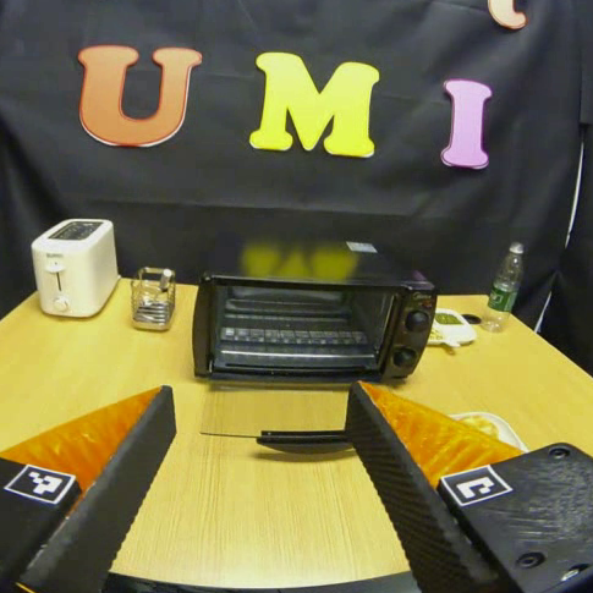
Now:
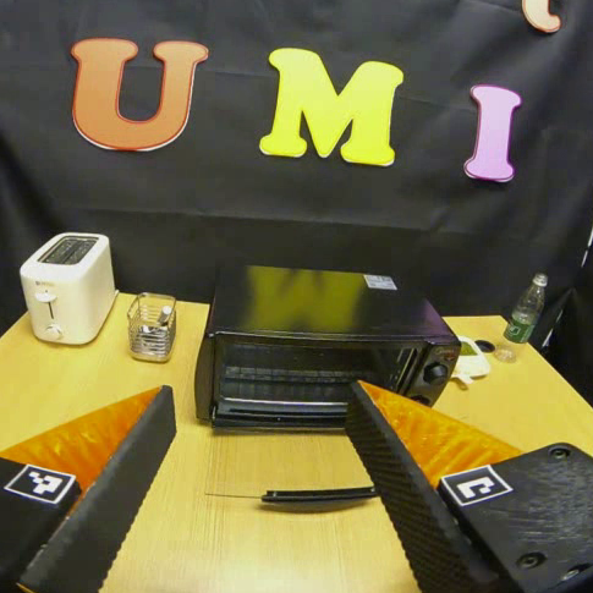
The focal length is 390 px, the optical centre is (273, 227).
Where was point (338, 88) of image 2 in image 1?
[319, 87]
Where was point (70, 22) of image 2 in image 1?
[76, 31]
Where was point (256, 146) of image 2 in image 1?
[246, 140]
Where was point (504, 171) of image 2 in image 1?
[479, 158]
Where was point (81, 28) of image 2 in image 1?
[87, 37]
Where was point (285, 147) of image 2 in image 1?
[273, 141]
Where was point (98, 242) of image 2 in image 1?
[102, 226]
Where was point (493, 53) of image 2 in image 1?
[463, 50]
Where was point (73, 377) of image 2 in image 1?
[76, 347]
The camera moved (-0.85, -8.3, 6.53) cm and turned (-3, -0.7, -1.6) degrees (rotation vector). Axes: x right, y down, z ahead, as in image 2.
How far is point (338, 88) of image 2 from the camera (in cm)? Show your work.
Same point in image 1: (319, 87)
Lens distortion: too large to triangulate
Estimated depth ≈ 80.7 cm
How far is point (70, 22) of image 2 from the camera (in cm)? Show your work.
Same point in image 1: (76, 31)
Lens distortion: too large to triangulate
Estimated depth ≈ 67.1 cm
